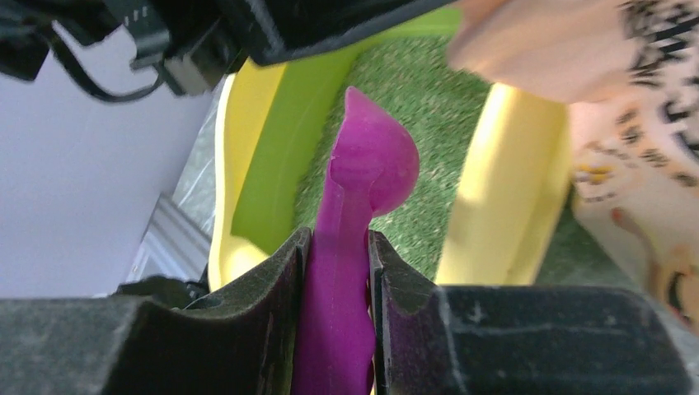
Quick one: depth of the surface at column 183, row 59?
7.5 centimetres
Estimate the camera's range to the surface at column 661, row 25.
11.3 centimetres
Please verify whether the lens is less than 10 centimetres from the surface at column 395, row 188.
nope
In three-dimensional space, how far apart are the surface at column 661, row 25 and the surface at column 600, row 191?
8.4 centimetres
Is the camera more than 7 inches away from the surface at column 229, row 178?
yep
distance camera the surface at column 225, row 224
33.7 centimetres
